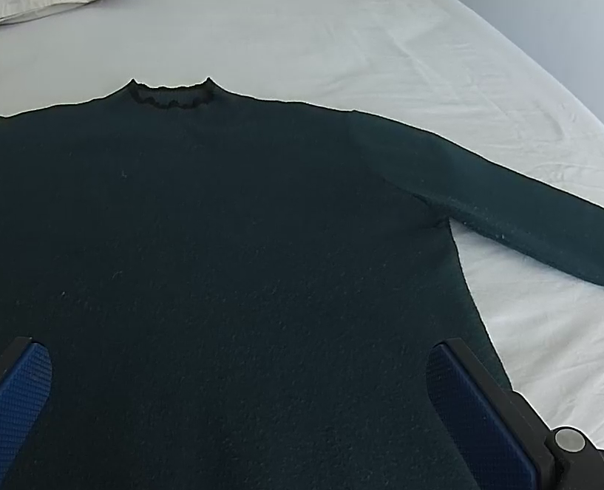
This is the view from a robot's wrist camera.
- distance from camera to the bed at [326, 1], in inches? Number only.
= 33.9
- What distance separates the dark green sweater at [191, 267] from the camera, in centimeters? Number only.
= 33.9
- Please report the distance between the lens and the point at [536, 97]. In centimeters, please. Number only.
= 65.2
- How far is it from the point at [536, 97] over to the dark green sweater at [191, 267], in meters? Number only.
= 0.616
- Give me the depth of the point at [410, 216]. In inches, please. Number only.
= 16.1
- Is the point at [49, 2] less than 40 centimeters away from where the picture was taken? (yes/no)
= no
